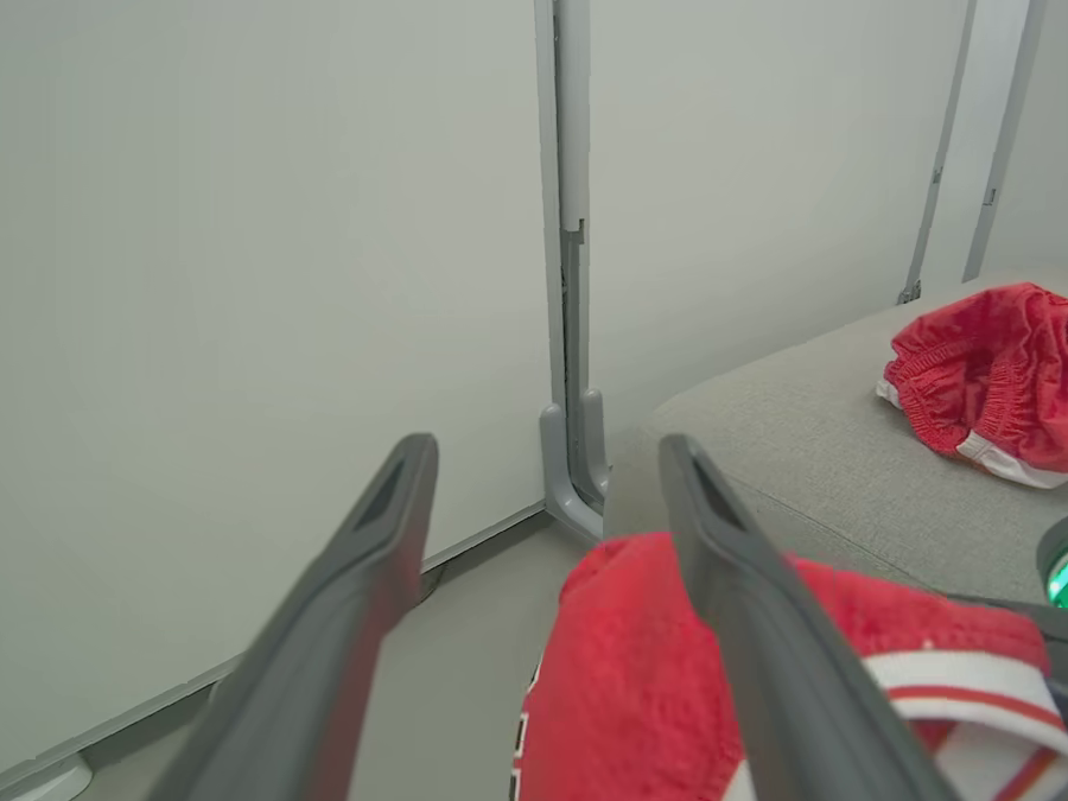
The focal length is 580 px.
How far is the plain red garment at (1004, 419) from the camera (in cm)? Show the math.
Actual size ≈ 15.7 cm
Edges: (960, 299), (1029, 485)
Size in pixels = sqrt((1029 - 960)^2 + (485 - 299)^2) = 198 px
Depth = focal length * actual size / size in pixels = 580 * 15.7 / 198 = 46.0 cm
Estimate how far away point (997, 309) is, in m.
0.459
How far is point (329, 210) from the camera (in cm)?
57.4
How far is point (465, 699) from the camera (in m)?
0.697
